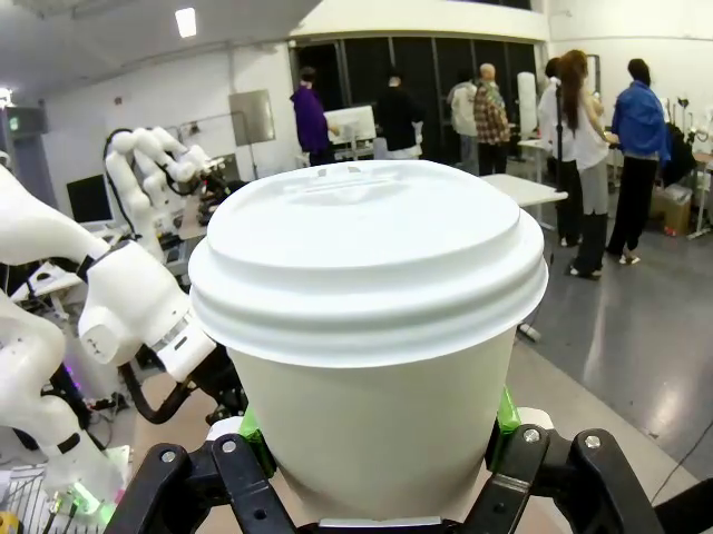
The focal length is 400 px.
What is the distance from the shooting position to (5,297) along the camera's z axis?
55.8 cm

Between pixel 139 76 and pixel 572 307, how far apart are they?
20.878 feet

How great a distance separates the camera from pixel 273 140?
6.24 metres

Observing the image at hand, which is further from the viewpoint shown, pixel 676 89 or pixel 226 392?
pixel 676 89

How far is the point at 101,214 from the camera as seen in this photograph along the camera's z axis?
257.5 centimetres

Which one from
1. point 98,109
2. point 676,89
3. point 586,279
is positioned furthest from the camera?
point 98,109

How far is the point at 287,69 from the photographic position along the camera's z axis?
234.22 inches

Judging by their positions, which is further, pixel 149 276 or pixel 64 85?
pixel 64 85

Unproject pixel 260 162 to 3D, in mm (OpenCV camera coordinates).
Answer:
(-1555, -1833, 6265)

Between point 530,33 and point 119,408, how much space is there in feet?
28.20

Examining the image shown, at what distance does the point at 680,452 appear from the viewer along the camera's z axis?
4.102 ft

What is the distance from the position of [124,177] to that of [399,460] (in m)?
2.18

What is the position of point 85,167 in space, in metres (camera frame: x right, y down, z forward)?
(-4.216, -1.698, 5.171)

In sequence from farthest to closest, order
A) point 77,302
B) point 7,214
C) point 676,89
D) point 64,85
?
point 64,85, point 676,89, point 77,302, point 7,214

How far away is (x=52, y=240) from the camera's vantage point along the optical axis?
478 mm

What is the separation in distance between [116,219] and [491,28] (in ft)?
22.99

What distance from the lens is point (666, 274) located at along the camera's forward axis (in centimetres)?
267.0

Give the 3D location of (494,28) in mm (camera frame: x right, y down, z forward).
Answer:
(2551, -4613, 6262)

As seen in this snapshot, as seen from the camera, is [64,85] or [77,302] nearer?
[77,302]

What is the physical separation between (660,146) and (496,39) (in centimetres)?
534.7

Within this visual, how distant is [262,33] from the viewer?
5216mm

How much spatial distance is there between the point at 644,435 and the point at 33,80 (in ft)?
21.48

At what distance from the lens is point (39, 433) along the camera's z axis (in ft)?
1.85
